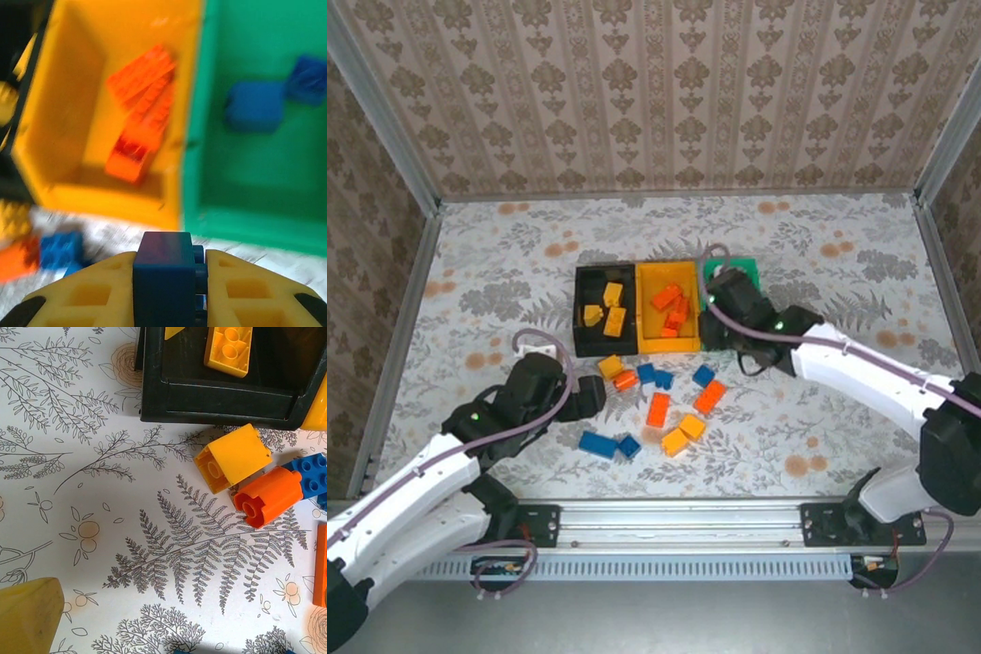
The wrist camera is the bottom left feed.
How much must you move, and which ways, to put your fingers on the yellow brick at pixel column 233, row 456? Use inches.
=> Right 1 inch; up 1 inch; forward 4 inches.
pointing line of jaws within 0.9 inches of the orange brick at pixel column 268, row 496
=> No.
By how much should the gripper move forward to bring its tips level with the orange brick at pixel column 268, row 496? Use inches.
=> 4 inches.
